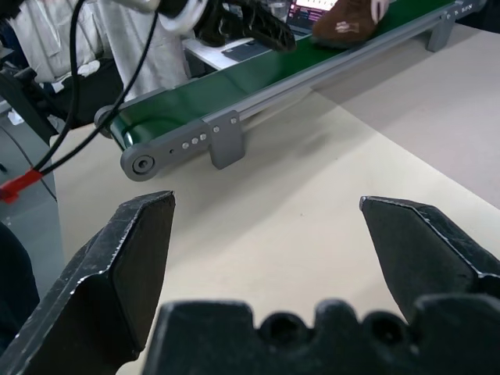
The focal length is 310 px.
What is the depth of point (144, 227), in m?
0.07
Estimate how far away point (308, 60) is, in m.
0.37
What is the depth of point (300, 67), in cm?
36.5
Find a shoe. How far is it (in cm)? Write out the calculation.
Location: (348, 25)
Endpoints: (314, 24), (377, 24)
Size in the image = 377 - 314 = 63 px
True size ≈ 7.9 cm
Depth = focal length · true size / size in the image = 310 · 7.9 / 63 = 38.9 cm
